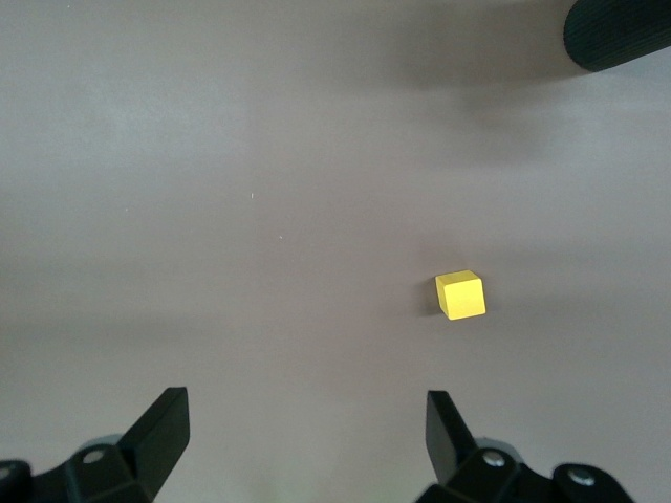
1. How much is the width of the cube?
A: 6 cm B: 9 cm
A: 6 cm
2. Depth reading at the black ribbed cylinder?
A: 19 cm B: 41 cm C: 9 cm
B: 41 cm
3. What's the distance from my viewpoint to the cube?
A: 77 cm B: 53 cm
B: 53 cm
